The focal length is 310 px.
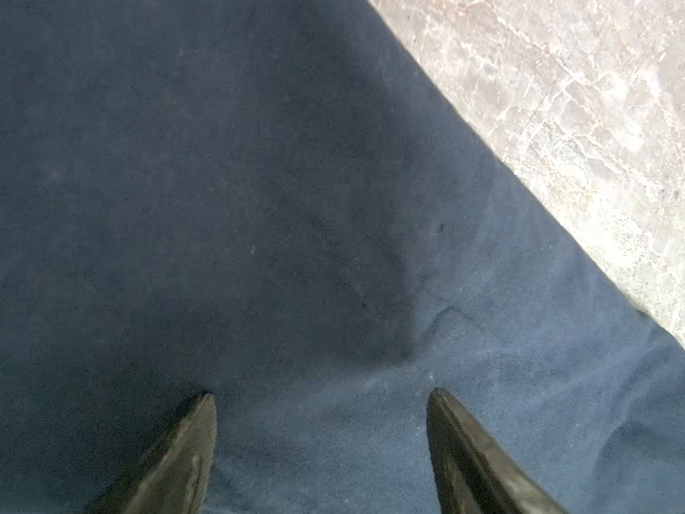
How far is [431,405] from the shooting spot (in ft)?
0.319

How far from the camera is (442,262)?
12.4cm

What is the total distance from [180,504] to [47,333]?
0.176ft

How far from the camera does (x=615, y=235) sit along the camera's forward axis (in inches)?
6.92

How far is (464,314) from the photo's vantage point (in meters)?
0.133

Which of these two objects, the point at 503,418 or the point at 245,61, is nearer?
the point at 245,61

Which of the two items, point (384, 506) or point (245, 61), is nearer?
point (245, 61)

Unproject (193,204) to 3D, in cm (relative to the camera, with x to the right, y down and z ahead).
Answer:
(-4.4, -1.5, 8.7)

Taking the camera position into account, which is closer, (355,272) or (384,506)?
(355,272)

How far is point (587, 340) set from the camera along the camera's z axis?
0.170 metres

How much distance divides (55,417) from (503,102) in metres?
0.183

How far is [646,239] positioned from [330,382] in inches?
7.79

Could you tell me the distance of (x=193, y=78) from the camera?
82 millimetres

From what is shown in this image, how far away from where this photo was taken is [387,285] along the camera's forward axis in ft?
0.381

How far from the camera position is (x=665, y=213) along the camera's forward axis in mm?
193

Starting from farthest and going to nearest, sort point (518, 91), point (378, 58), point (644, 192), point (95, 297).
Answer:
point (644, 192) → point (518, 91) → point (378, 58) → point (95, 297)

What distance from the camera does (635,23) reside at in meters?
0.159

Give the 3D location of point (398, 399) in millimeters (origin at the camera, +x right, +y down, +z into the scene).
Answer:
(22, 53, 129)

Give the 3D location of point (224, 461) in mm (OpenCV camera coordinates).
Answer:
(-39, 63, 103)

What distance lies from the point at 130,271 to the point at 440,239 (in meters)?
0.105

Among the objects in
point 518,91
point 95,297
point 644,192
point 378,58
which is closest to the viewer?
point 95,297

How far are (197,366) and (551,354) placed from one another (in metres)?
0.160

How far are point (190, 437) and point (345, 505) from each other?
7.8cm
